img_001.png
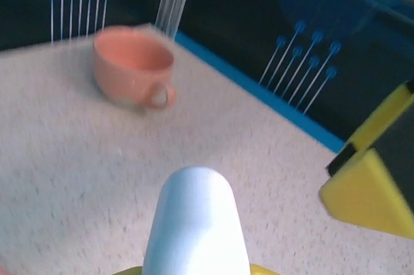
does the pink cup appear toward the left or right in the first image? Left.
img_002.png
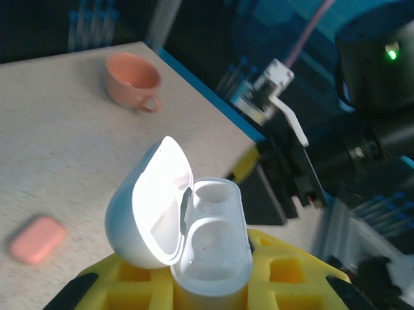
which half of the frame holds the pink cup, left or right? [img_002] Left.
